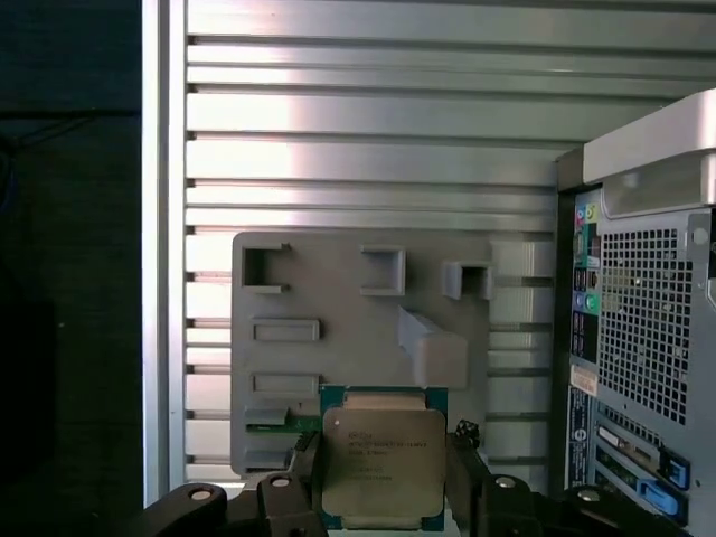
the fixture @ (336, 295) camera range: 372 mm
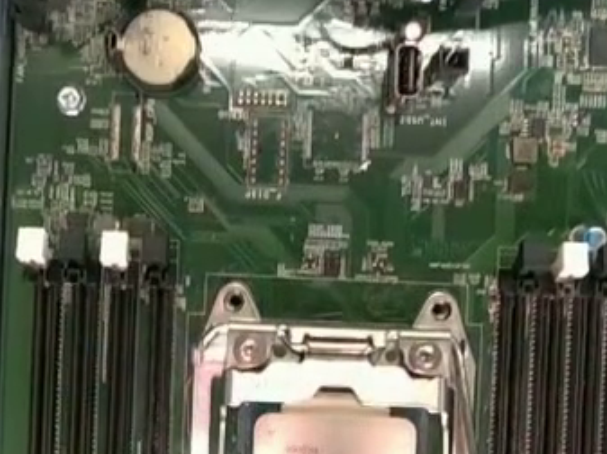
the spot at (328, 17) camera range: 200 mm
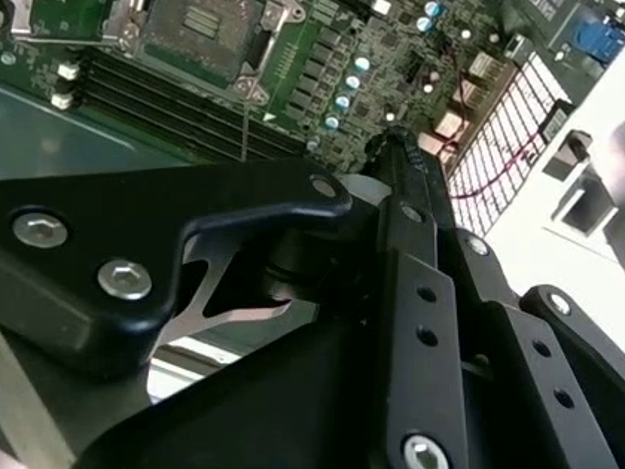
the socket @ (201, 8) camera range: 332 mm
